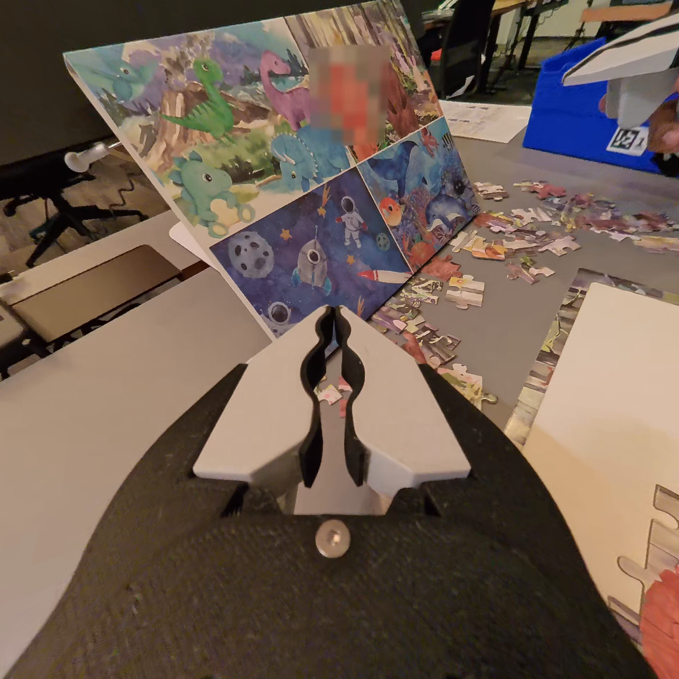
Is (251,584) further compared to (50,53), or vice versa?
(50,53)

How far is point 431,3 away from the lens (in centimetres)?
282.4

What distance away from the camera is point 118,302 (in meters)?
0.303

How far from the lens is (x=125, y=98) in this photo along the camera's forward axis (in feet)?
0.529

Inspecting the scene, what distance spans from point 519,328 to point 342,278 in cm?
15.3

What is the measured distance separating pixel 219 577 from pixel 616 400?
0.254 m

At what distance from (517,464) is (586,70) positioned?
34.3 cm

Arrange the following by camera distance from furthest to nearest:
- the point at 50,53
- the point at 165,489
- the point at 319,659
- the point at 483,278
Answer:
the point at 483,278
the point at 50,53
the point at 165,489
the point at 319,659

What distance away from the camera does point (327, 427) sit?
0.198 metres

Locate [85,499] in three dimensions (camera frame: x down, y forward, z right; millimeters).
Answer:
(99, 179, -158)

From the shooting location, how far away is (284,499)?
7.1cm

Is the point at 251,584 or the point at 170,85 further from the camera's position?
the point at 170,85

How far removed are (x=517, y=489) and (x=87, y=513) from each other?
23.3 cm

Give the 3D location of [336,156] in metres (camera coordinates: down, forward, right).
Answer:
(-0.152, 0.241, -0.003)

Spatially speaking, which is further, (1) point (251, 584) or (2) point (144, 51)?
(2) point (144, 51)

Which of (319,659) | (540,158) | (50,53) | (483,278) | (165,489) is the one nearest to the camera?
(319,659)

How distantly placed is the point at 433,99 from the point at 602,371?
308 millimetres

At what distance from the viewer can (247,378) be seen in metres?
0.091

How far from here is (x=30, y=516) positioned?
0.175 meters

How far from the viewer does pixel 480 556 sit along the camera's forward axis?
0.158 ft

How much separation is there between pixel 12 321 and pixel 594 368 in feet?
1.598

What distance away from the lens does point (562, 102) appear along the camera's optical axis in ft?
1.356

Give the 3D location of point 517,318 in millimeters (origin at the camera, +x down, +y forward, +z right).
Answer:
(-19, 249, 152)
